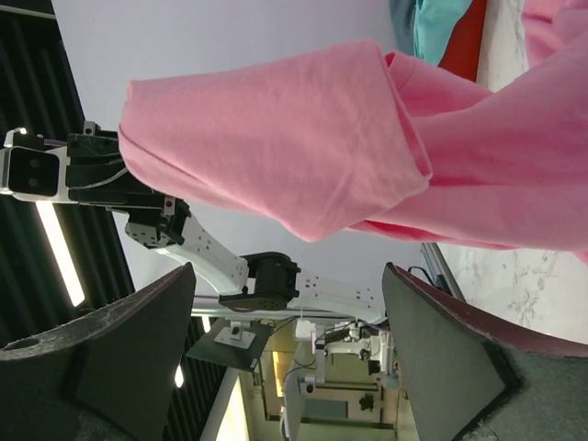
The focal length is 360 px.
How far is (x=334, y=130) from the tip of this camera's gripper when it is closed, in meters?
0.077

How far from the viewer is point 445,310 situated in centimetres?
9.2

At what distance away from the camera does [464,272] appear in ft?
2.130

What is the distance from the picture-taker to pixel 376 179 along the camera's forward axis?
0.179m

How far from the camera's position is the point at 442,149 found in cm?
18.0

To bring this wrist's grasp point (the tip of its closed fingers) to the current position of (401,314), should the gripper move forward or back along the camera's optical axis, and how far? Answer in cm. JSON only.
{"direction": "back", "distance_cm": 2.6}

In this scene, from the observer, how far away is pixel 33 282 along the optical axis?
206.6 centimetres

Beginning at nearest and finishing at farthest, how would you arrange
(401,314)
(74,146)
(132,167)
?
1. (401,314)
2. (132,167)
3. (74,146)

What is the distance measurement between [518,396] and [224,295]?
0.608 meters

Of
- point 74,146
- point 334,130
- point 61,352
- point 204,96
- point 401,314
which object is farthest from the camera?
point 74,146

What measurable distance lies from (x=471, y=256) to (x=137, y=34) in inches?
35.25

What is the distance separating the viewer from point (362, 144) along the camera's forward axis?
176 millimetres

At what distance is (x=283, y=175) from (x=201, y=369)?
14.256ft

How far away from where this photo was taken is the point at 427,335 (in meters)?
0.099

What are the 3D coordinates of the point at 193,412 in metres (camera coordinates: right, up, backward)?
(-1.099, -2.128, -3.959)

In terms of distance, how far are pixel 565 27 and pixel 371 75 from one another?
0.236 metres

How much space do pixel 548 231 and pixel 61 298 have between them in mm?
2679

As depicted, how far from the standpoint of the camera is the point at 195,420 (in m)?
4.001

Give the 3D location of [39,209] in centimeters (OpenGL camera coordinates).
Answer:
(-152.0, 7.4, -214.2)

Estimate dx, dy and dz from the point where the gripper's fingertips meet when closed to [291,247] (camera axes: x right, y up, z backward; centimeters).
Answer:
(0.0, -5.7, -91.5)

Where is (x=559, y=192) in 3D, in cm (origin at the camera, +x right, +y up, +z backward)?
(13.0, 1.4, -17.4)

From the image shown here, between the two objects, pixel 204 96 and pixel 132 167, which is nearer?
pixel 204 96

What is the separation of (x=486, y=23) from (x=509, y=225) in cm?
50.5

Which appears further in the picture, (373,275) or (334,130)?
(373,275)

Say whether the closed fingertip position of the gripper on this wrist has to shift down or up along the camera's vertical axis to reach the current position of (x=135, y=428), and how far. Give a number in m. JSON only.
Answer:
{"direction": "down", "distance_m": 0.033}

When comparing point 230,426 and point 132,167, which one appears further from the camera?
point 230,426

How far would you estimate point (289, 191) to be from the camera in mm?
205
